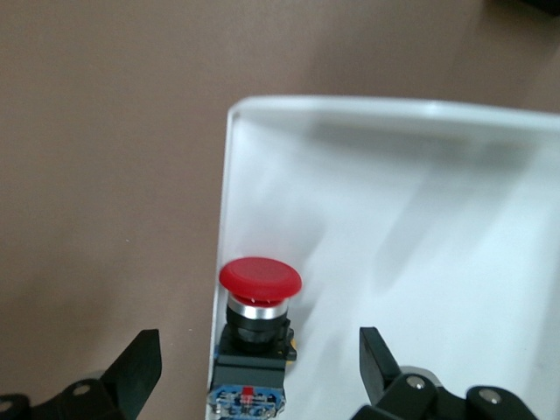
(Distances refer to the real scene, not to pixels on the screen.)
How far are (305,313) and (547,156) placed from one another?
16.2 centimetres

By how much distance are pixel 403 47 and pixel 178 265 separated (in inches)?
11.44

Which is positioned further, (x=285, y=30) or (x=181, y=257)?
(x=181, y=257)

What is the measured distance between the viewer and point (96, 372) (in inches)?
13.08

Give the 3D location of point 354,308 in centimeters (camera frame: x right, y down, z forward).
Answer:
(4.0, 5.4, 18.7)

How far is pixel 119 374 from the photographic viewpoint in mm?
114

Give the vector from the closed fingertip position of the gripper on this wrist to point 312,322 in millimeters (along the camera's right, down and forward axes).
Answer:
(28, 1, 22)

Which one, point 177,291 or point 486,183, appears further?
point 177,291

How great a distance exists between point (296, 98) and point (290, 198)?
16.5 cm

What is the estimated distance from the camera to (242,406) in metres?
0.159

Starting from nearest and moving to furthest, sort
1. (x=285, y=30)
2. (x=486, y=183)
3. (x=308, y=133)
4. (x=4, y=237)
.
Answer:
1. (x=308, y=133)
2. (x=486, y=183)
3. (x=285, y=30)
4. (x=4, y=237)

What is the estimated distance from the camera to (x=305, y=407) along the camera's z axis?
0.199 meters

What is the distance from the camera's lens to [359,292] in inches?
7.29

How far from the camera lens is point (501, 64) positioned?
307 mm

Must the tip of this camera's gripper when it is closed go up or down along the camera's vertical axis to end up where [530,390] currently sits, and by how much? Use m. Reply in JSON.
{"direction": "down", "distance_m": 0.054}

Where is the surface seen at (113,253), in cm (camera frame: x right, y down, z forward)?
(-16.2, 4.0, 32.3)

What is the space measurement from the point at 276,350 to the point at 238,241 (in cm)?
5.5

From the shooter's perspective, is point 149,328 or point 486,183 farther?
point 149,328

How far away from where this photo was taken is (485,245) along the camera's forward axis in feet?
0.620

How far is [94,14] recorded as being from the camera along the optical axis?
0.926 ft

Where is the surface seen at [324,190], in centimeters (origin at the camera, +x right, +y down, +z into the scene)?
(2.1, -1.1, 17.2)

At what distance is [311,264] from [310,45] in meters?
0.210

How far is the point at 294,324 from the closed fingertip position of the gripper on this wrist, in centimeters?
2.7

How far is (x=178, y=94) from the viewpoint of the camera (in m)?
0.299

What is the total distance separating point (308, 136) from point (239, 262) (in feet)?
0.229

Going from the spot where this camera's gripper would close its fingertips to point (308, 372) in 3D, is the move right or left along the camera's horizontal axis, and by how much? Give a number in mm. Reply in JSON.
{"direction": "right", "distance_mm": 26}

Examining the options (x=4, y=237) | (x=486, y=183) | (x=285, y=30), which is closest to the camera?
(x=486, y=183)
